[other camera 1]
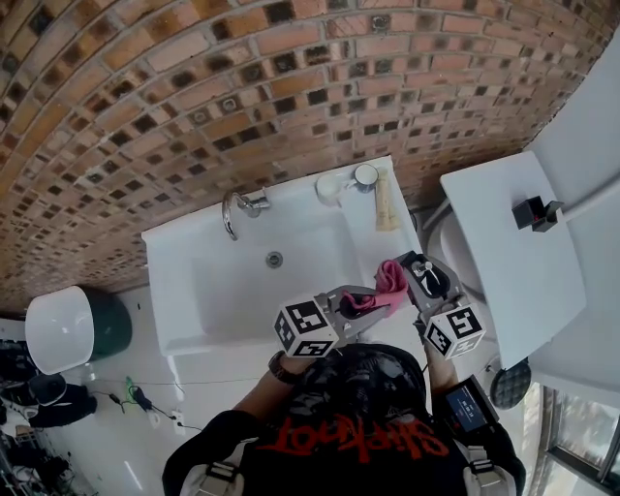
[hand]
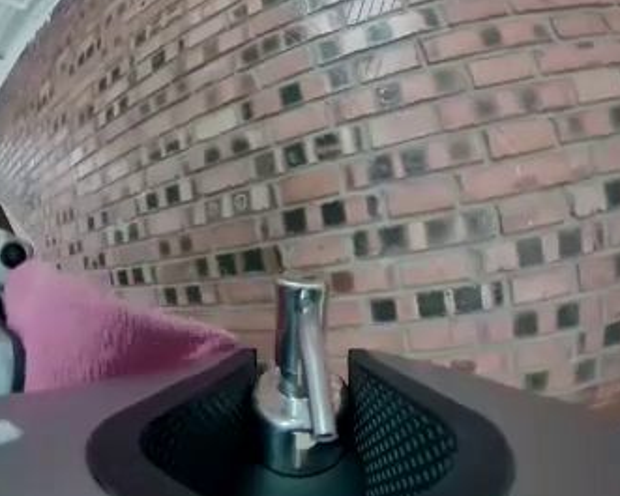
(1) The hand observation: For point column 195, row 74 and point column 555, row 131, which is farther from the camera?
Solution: point column 195, row 74
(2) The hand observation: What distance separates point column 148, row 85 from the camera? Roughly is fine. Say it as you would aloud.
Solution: six hundred twenty-two millimetres
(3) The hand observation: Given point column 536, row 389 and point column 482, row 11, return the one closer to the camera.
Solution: point column 482, row 11
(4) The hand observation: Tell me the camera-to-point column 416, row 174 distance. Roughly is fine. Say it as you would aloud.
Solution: four hundred forty-seven millimetres
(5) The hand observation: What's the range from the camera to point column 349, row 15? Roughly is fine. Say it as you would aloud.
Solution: four hundred thirty-three millimetres
